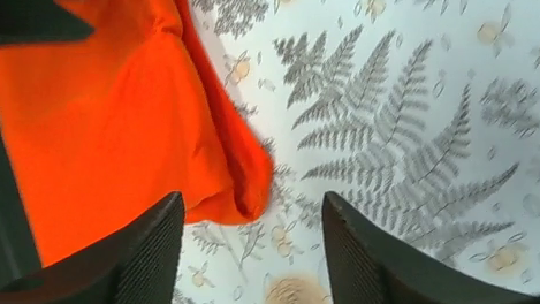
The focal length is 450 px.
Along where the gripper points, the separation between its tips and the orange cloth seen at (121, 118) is 12.3 centimetres.
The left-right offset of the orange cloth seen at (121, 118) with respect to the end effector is 8.8 centimetres to the left.
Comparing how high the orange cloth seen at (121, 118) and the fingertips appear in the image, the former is higher.
